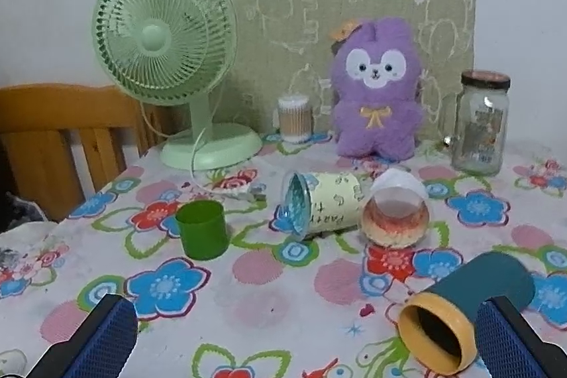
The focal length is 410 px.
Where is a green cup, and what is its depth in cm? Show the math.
Location: (203, 227)
Endpoints: (180, 235), (225, 224)
Size in the image = √((225 - 180)² + (235 - 224)²) = 46 px
Real size ≈ 4.8 cm
Depth = focal length × real size / size in the image = 410 × 4.8 / 46 = 42.8 cm
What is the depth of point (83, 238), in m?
0.45
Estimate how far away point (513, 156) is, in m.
0.61
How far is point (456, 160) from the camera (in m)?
0.57
